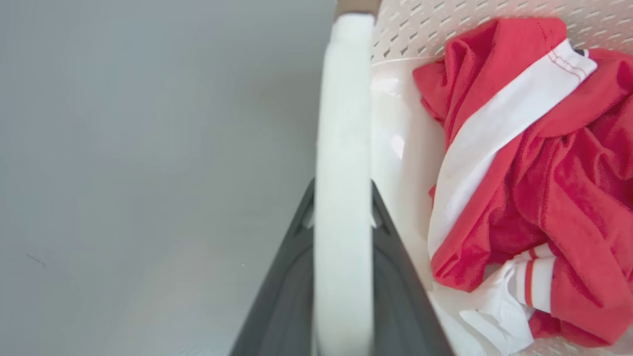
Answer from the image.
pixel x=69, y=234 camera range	23.9 cm.
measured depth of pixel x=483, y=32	16.9 cm.
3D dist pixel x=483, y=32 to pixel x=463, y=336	16.7 cm.
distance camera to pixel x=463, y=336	18.4 cm.
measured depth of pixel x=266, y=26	27.0 cm.
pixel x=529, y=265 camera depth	17.3 cm.
